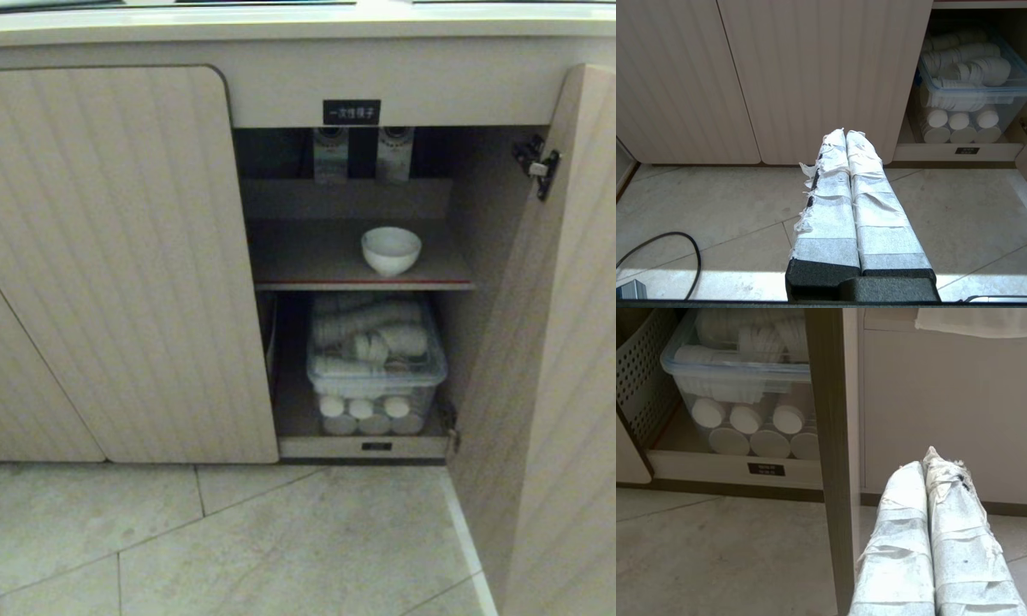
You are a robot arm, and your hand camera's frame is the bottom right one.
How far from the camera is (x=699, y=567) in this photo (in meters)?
0.88

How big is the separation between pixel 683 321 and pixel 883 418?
417 millimetres

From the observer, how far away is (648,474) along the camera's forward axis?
0.95m

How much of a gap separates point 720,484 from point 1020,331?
2.153 feet

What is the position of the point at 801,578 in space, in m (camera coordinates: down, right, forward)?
(0.220, -0.038, 0.846)

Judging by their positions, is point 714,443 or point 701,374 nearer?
point 701,374

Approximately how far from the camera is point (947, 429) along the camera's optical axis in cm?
76.7

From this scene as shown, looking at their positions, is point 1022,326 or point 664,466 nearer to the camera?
point 1022,326

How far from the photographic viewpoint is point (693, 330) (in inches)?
35.90

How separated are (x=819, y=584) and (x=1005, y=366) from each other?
49.9 centimetres

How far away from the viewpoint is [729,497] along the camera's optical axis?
1003 millimetres

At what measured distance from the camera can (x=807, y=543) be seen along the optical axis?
90.1 centimetres

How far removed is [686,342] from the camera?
0.87 metres

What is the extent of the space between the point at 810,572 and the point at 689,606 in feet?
0.73

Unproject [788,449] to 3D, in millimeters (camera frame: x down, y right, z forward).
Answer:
(-22, -63, 920)

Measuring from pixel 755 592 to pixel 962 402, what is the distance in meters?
0.50

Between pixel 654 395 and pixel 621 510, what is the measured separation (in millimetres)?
249

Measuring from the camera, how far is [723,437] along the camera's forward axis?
92.7 centimetres

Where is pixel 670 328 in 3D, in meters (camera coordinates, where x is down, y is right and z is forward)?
(-0.285, -0.319, 1.048)

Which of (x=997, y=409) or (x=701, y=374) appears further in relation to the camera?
(x=701, y=374)

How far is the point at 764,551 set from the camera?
0.90m

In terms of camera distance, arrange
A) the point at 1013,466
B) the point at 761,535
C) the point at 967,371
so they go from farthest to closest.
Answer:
the point at 761,535 → the point at 1013,466 → the point at 967,371

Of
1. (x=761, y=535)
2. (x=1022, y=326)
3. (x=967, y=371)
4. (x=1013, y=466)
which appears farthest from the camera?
(x=761, y=535)
